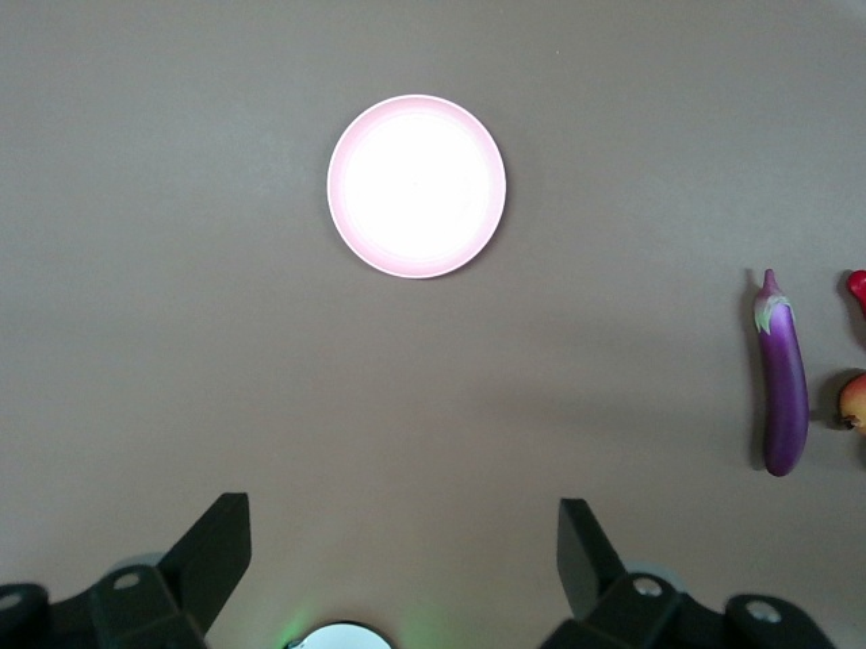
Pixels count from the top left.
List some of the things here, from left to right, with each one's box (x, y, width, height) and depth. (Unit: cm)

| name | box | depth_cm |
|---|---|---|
| pink plate | [327, 95, 179, 184] | 59.6 |
| purple eggplant | [754, 269, 55, 207] | 60.1 |

